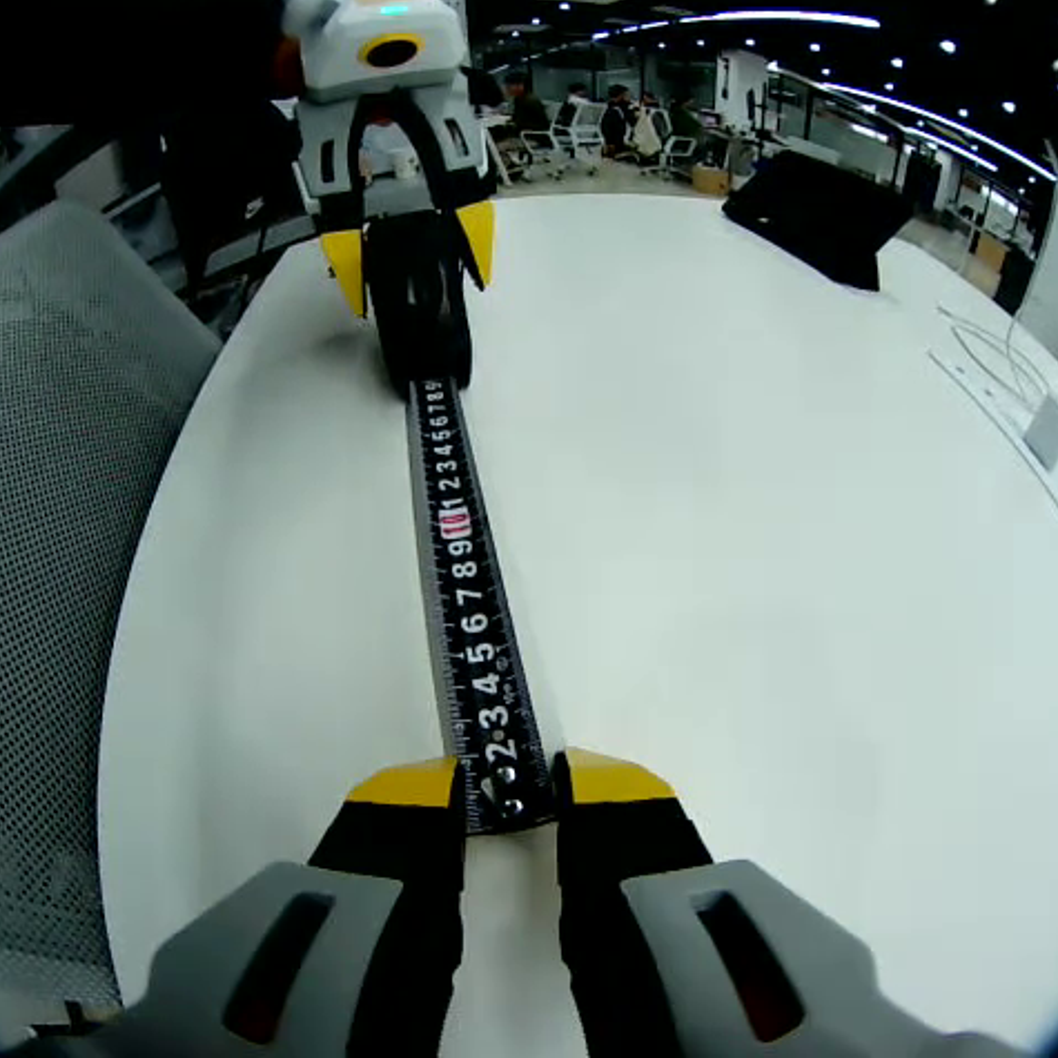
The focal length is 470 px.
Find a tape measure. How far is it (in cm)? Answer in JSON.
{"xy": [482, 684], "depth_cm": 13.2}
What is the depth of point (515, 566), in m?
0.168
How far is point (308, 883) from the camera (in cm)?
5.1
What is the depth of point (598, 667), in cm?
14.3
